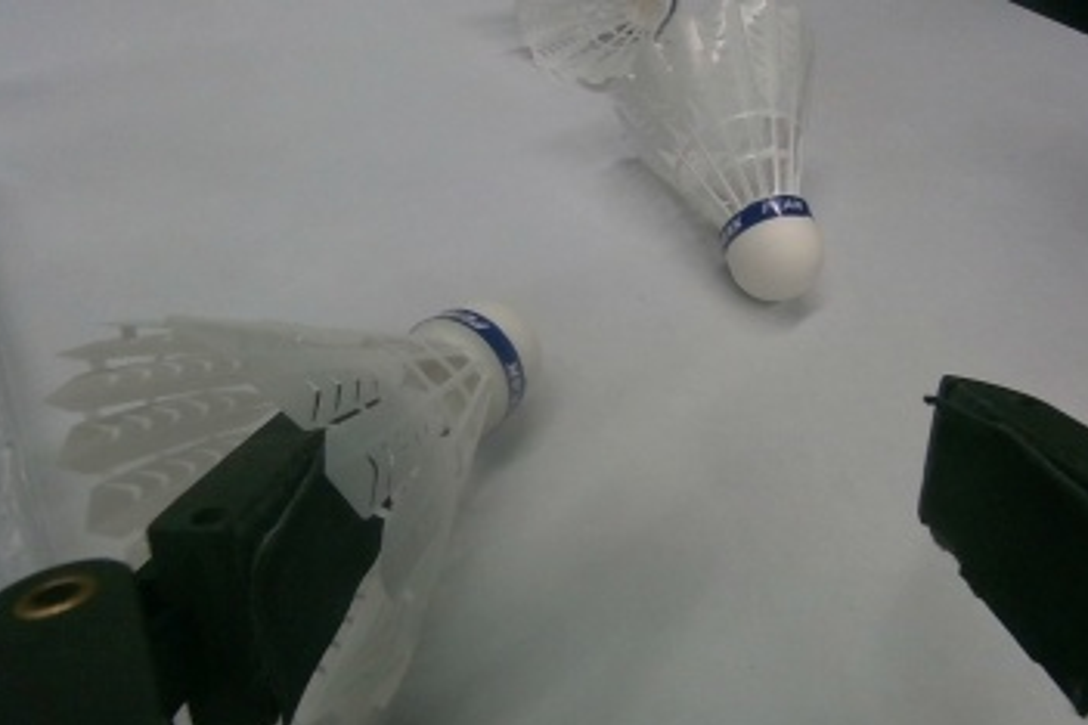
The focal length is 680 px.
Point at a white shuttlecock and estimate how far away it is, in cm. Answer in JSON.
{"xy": [711, 94], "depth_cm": 18.9}
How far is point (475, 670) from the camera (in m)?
0.118
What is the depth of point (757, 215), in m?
0.180
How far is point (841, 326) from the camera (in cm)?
19.3
